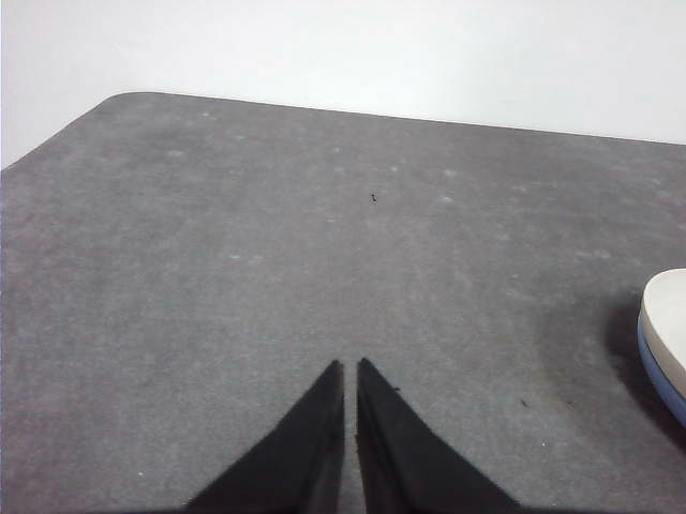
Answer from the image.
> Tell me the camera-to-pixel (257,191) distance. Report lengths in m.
0.47
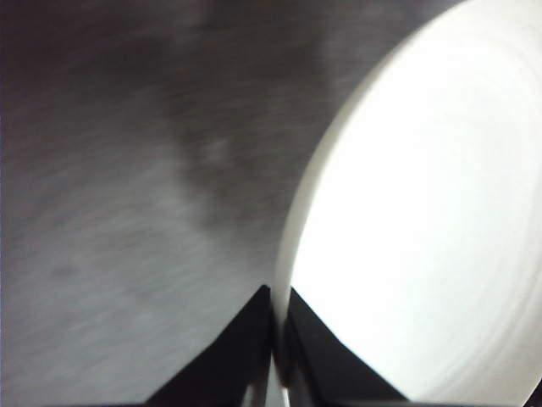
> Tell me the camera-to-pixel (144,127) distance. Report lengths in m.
0.18
